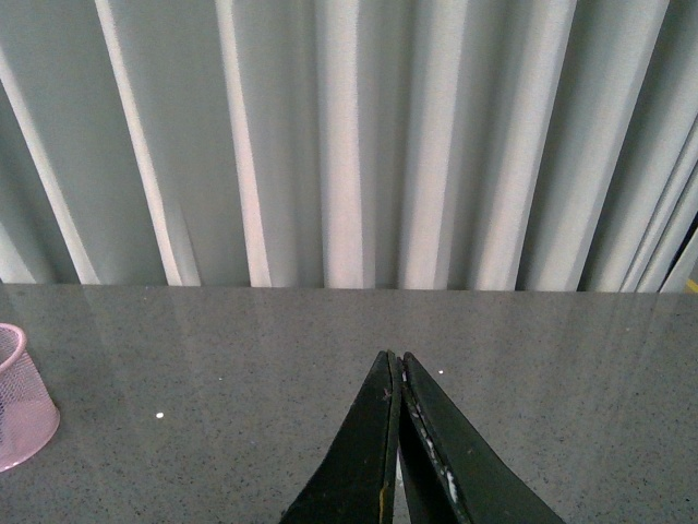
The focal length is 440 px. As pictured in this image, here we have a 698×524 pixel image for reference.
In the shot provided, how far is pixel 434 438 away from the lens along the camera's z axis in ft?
0.229

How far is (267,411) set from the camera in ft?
1.417

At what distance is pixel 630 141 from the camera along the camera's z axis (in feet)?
1.758

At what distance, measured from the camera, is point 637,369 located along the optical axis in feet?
1.591

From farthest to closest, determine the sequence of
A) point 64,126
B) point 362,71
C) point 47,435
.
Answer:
point 64,126 → point 362,71 → point 47,435

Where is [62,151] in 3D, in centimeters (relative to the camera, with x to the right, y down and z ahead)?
(-35.7, -14.5, 53.6)

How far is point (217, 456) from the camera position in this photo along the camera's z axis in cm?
38.5

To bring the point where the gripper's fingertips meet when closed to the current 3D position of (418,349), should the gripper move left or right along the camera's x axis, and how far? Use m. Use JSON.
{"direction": "right", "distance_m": 0.074}

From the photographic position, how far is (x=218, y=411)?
433 millimetres

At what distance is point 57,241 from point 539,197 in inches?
27.75

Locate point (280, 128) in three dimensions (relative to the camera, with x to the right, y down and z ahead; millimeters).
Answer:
(-86, -175, 546)

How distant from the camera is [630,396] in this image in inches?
17.64

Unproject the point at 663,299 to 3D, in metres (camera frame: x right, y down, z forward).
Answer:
(0.443, 0.046, 0.606)

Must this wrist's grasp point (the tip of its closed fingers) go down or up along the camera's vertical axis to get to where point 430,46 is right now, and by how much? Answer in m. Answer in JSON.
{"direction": "up", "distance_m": 0.268}

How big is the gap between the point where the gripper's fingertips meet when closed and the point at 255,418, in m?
0.360

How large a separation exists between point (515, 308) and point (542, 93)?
27.4 centimetres

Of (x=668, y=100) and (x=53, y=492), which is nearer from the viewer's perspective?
(x=53, y=492)

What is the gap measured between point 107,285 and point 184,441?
1.135ft

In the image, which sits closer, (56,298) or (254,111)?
(254,111)

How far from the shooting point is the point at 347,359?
0.500 metres

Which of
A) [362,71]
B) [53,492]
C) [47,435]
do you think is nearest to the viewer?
[53,492]

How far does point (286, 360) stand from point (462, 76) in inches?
14.90

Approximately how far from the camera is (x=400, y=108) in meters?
0.550

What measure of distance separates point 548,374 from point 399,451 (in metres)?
0.459

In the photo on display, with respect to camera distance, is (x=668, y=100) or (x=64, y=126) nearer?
(x=668, y=100)

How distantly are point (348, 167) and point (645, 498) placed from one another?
44.1 cm

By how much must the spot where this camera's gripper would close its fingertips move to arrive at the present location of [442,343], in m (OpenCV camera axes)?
(0.104, 0.070, 0.426)
